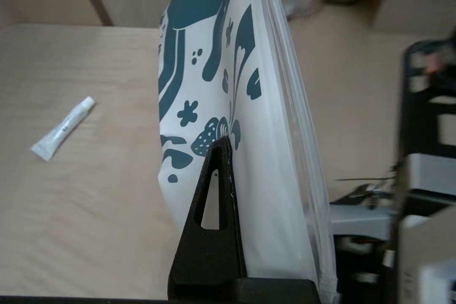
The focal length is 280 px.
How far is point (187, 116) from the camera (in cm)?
16.7
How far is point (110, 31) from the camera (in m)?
0.336
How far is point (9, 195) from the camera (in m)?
0.251
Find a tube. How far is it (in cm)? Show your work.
Position in the image: (62, 128)
Edge pixels: (38, 155), (94, 99)
Span in pixels = sqrt((94 - 38)^2 + (155 - 99)^2) = 79 px
Physical span: about 7.5 cm
Depth = focal length * physical span / span in pixels = 280 * 7.5 / 79 = 26.6 cm
